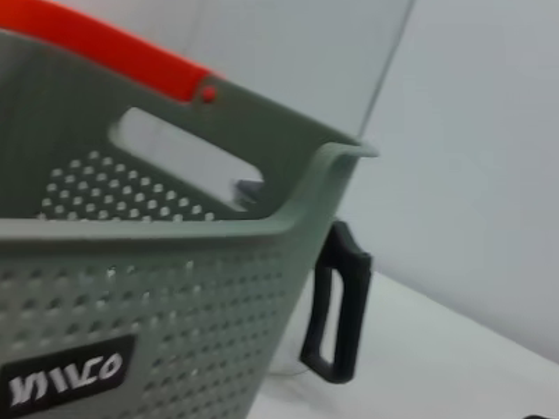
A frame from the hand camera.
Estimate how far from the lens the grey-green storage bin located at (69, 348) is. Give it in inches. 10.7 in or so.
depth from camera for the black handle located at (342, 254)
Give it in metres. I'd say 0.566 m.
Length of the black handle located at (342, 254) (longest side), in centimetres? That's around 10.3 cm.
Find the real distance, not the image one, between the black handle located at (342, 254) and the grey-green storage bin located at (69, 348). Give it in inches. 12.3 in
